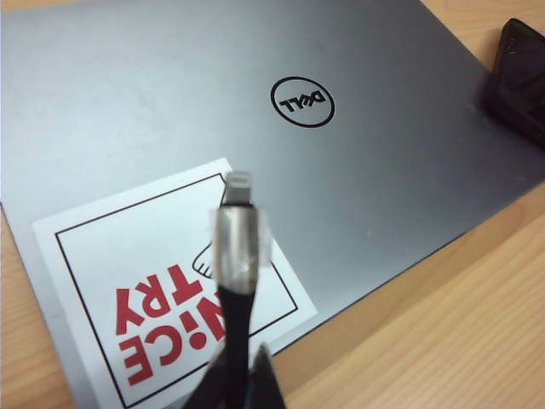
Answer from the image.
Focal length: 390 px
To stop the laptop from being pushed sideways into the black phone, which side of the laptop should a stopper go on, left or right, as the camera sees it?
right
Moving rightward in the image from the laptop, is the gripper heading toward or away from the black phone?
toward
